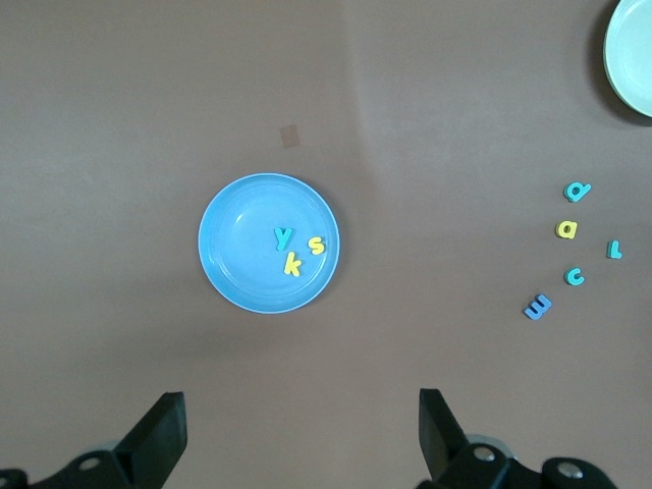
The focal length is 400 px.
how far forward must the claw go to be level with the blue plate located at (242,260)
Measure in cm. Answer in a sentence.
Projected onto the approach axis, the distance from the fingertips to the blue plate located at (242,260) comes to 41.0 cm.

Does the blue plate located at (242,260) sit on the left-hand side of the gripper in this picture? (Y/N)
Y

